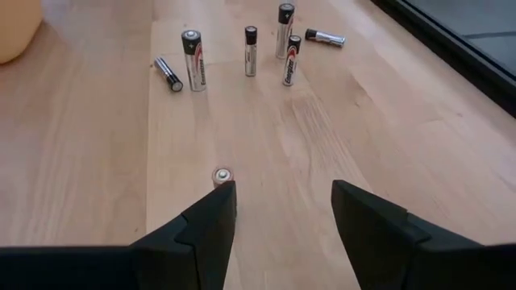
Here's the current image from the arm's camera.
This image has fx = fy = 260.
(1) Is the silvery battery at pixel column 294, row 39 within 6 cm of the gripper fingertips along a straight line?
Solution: No.
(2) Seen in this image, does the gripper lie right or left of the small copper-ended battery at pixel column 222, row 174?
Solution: Right.
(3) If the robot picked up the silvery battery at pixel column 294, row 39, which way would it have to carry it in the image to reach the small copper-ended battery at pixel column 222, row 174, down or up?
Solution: Down.
